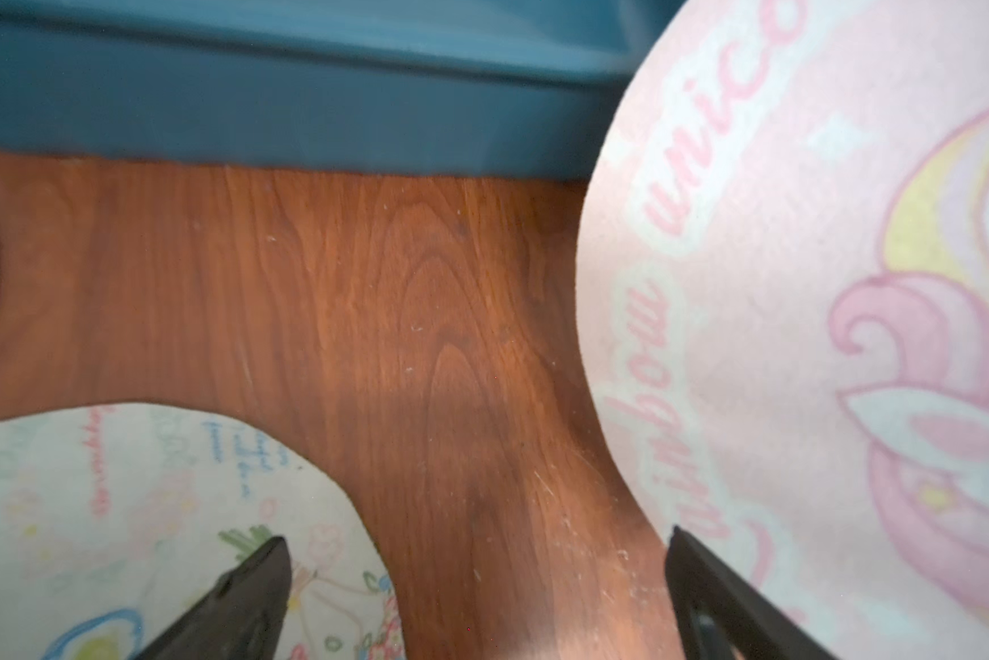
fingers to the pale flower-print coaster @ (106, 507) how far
The gap is 11.0 cm.

